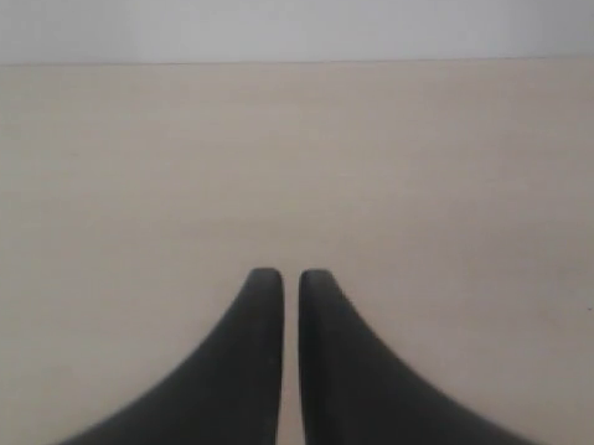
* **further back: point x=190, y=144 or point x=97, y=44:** Point x=97, y=44
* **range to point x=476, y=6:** 23.5 inches
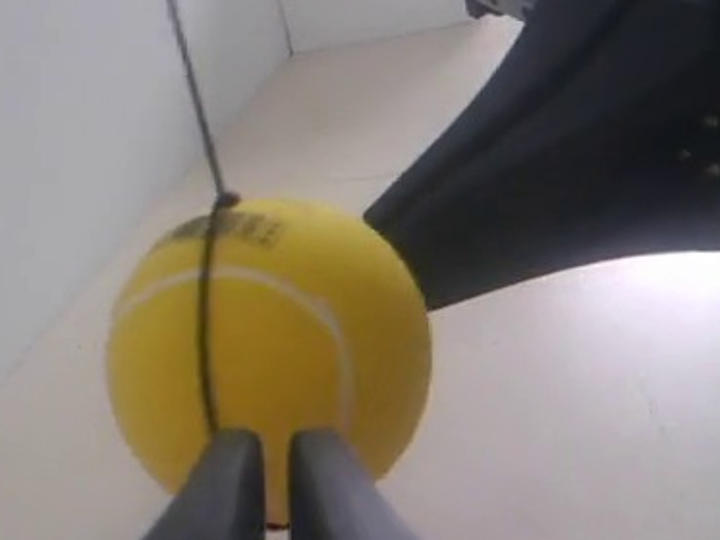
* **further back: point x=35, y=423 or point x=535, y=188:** Point x=35, y=423
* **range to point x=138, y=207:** 28.6 inches
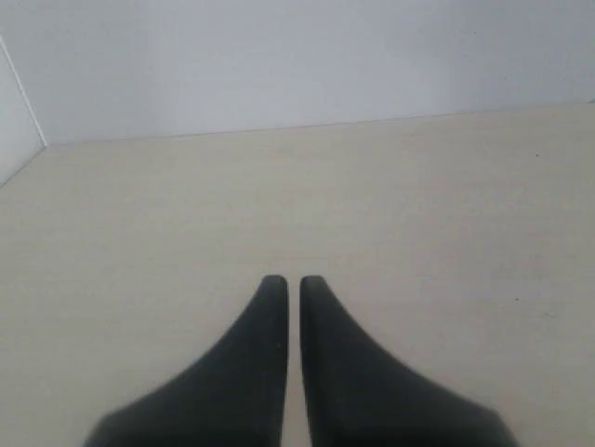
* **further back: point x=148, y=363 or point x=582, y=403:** Point x=148, y=363
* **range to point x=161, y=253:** 17.5 inches
